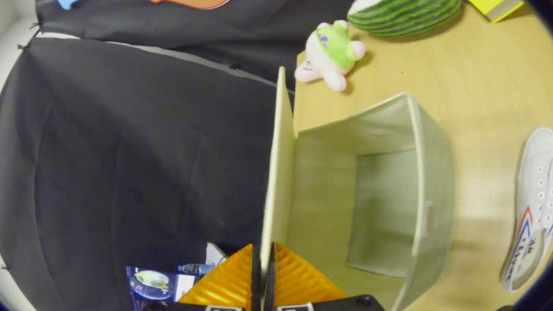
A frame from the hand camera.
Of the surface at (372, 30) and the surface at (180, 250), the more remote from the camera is the surface at (180, 250).
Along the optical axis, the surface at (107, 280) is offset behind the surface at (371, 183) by 305 mm.
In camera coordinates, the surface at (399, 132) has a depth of 282 mm.
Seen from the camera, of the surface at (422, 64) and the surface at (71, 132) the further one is the surface at (71, 132).
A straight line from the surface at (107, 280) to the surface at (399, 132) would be 1347 mm long.
